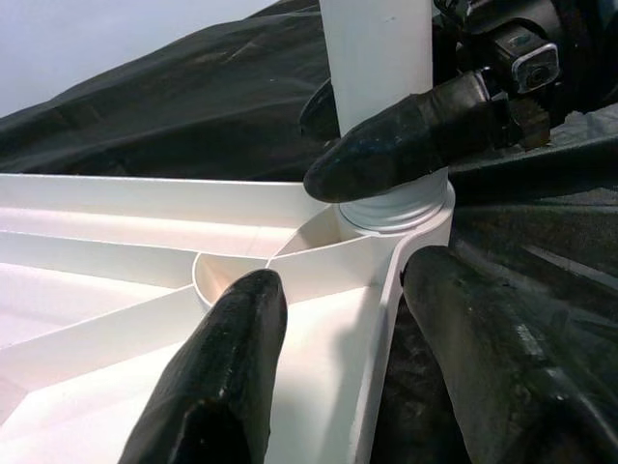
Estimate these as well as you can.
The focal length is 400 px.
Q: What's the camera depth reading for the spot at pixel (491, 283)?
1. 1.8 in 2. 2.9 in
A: 2
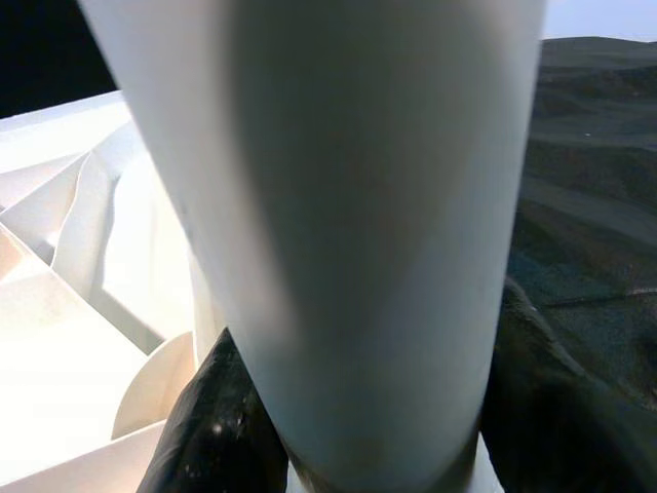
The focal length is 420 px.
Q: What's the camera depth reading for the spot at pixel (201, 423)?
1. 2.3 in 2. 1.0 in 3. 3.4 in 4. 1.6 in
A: 1
